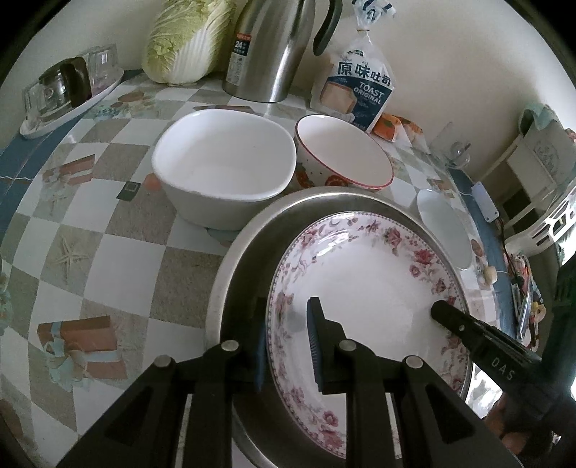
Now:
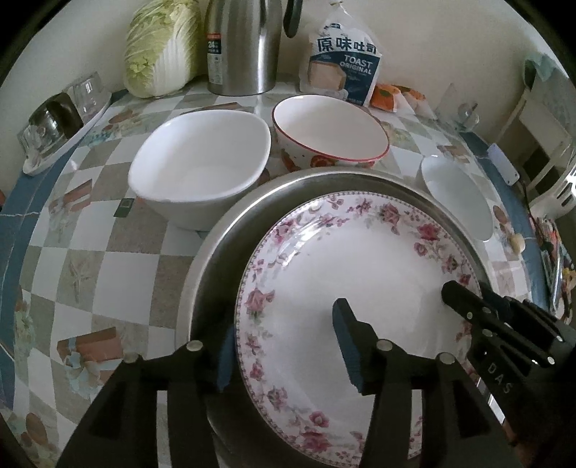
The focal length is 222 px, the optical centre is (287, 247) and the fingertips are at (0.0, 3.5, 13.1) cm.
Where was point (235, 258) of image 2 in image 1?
[258, 260]
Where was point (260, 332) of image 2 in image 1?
[282, 333]
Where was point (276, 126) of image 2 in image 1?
[299, 140]
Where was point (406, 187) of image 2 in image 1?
[406, 215]
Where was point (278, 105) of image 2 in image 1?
[300, 120]
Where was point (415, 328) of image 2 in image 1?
[406, 340]
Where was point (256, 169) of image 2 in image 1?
[283, 179]
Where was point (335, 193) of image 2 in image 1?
[352, 211]
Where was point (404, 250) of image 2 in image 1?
[400, 270]
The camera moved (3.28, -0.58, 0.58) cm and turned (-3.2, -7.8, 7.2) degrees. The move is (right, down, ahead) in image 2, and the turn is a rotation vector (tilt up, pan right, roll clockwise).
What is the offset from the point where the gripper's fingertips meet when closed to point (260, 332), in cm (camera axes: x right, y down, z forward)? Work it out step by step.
In image 1: (282, 333)
Lens distortion: small
Corrected for the turn = (282, 333) rotated by (3.2, 7.8, -7.2) degrees = (322, 318)
Shift in x = 322 - 260 = 62 px
Pixels from centre = 322 - 287 = 35 px
Depth = (focal length * move right - pixels from centre * move ahead) / shift = (222 * 3.28 - 35 * 0.58) / 62 = (728.16 - 20.3) / 62 = 707.86 / 62 = 11.4 cm
Right of the camera ~ -1.4 cm
Down from the camera ~ 4.6 cm
From the fingertips = (right, down, depth) - fingertips = (-1.4, 4.6, 11.4) - (0.0, 3.5, 13.1) = (-1.4, 1.1, -1.7) cm
Between the fingers? yes
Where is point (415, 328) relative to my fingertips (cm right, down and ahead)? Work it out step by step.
In image 1: (406, 340)
Lens distortion: too large to triangulate
Depth ~ 13.6 cm
Right of the camera ~ 9.5 cm
Down from the camera ~ 6.0 cm
From the fingertips = (right, down, depth) - fingertips = (9.5, 6.0, 13.6) - (0.0, 3.5, 13.1) = (9.5, 2.5, 0.5) cm
Between the fingers? no
